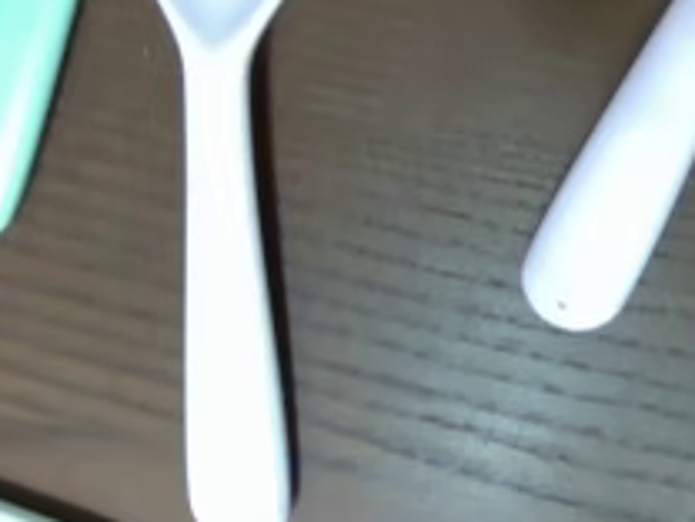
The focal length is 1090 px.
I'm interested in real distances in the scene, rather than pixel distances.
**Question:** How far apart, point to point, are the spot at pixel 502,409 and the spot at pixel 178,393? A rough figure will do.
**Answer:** 0.07 m.

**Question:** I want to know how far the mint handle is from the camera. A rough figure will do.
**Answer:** 0.23 m.

